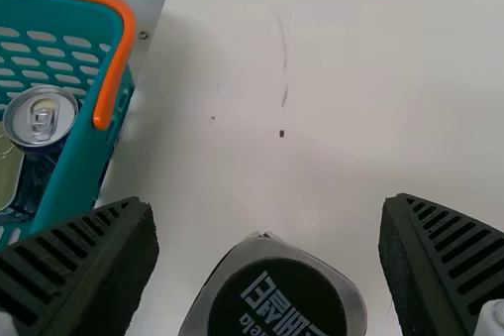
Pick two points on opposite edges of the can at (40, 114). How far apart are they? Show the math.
Physical size ≈ 5.6 cm
Endpoints: (23, 150), (55, 86)
Size in the image = √((55 - 23)² + (150 - 86)²) = 72 px
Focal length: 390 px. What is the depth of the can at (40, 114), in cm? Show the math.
Distance from the camera = focal length × physical size / size in the image = 390 × 5.6 / 72 = 30.3 cm
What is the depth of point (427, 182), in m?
0.310
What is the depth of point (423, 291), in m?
0.081
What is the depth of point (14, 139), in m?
0.284
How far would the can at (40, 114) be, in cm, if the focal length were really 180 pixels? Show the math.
Distance from the camera = focal length × physical size / size in the image = 180 × 5.6 / 72 = 14.0 cm
